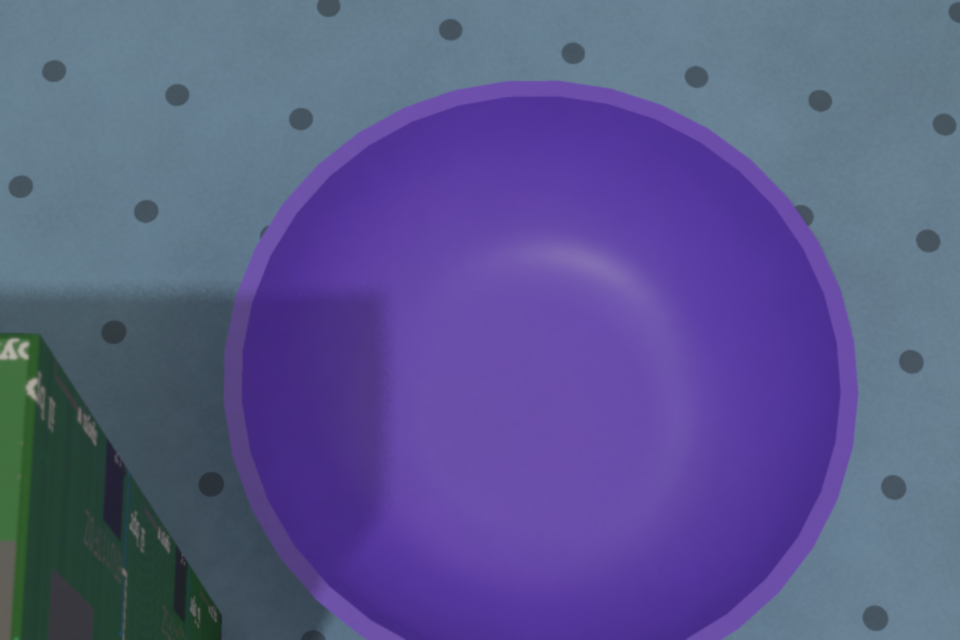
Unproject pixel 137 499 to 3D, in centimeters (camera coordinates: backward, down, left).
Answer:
(-25.1, 2.3, 4.3)

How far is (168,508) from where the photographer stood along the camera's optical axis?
358 millimetres

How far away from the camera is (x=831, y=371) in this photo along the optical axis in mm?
339

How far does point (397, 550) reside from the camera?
0.35 metres

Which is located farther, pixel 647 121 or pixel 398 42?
pixel 398 42

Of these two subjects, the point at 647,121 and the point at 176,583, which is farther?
the point at 647,121

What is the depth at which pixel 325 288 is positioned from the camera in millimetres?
355

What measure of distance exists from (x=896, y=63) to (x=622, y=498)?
0.10 meters

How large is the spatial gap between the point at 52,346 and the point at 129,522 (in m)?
0.13

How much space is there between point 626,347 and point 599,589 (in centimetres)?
4.6

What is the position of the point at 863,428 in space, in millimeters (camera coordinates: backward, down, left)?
(-365, 20, -70)

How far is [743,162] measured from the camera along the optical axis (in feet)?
1.14

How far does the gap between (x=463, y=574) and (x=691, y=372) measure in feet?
0.18

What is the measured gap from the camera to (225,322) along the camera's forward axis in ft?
1.21

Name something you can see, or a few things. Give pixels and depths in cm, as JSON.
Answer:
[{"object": "bowl", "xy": [540, 374], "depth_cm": 36.3}]

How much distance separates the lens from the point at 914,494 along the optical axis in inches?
14.25

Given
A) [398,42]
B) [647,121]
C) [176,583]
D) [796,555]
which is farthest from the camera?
[398,42]

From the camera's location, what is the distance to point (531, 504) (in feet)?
1.17
